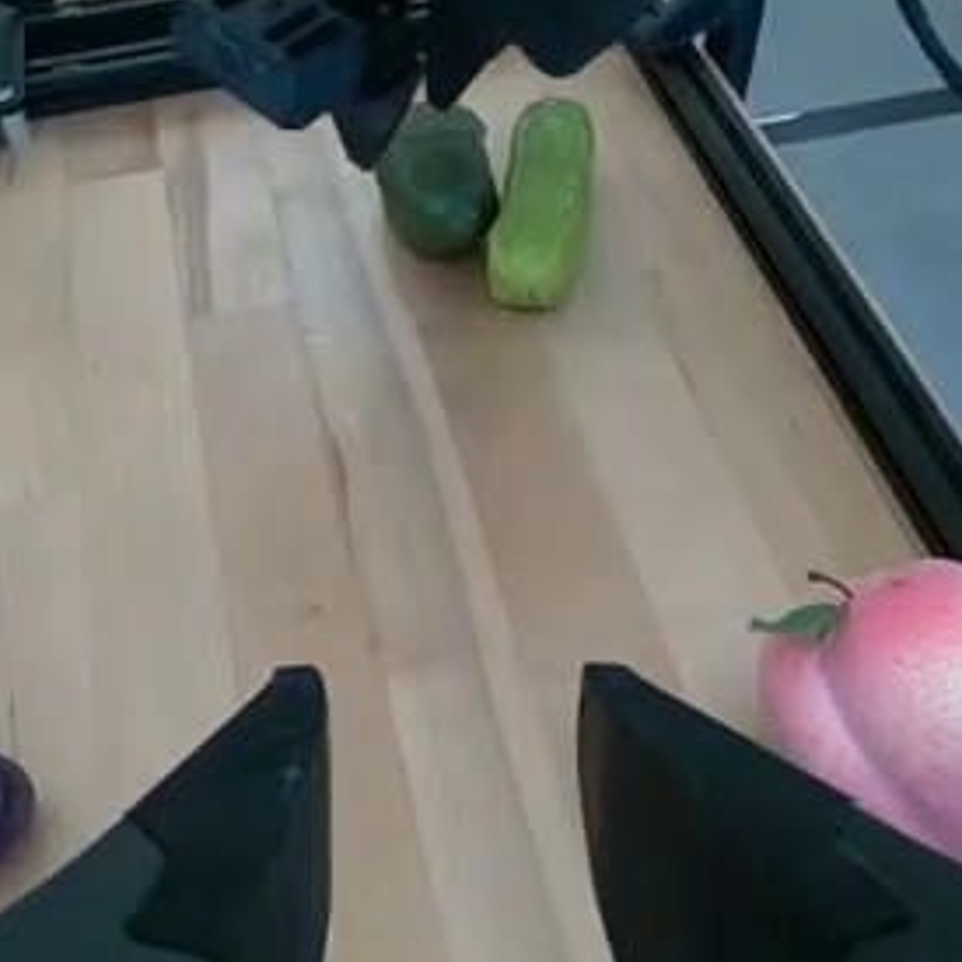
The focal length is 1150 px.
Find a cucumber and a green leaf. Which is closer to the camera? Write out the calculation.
Cucumber: at (543, 232), depth ≈ 45.2 cm
Green leaf: at (806, 620), depth ≈ 31.6 cm
Compare the depths: 31.6 < 45.2
Answer: green leaf
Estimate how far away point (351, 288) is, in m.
0.487
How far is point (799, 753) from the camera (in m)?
0.315
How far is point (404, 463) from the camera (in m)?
0.429
